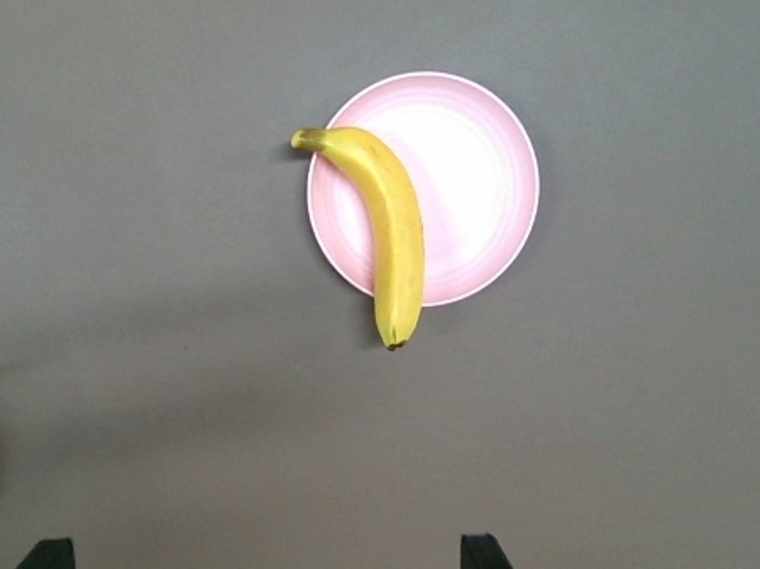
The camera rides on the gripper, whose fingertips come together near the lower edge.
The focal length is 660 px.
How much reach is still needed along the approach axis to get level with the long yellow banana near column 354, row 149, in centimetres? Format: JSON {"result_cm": 39.2}
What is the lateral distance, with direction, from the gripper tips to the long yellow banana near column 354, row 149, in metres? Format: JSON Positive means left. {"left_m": -0.049}
